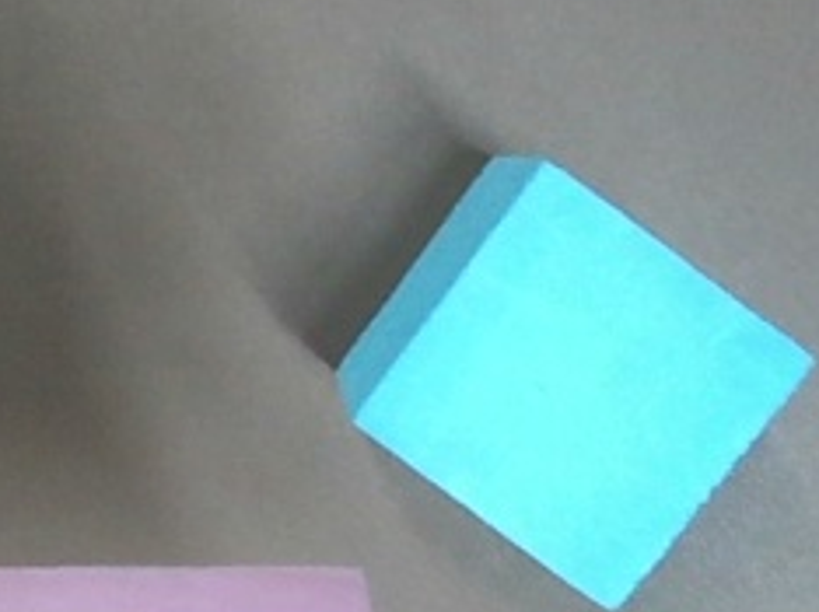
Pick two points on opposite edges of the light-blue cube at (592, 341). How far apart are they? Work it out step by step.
True span ≈ 5.8 cm
Endpoints: (469, 506), (664, 246)
Span in pixels = √((664 − 469)² + (506 − 246)²) = 325 px
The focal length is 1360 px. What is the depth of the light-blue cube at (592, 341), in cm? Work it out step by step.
Distance from the camera = focal length × true span ÷ span in pixels = 1360 × 5.8 ÷ 325 = 24.3 cm
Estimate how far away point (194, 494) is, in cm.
30.7
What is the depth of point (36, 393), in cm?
30.6
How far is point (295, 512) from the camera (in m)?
0.307
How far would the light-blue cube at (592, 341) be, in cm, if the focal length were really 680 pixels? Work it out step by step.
Distance from the camera = focal length × true span ÷ span in pixels = 680 × 5.8 ÷ 325 = 12.1 cm
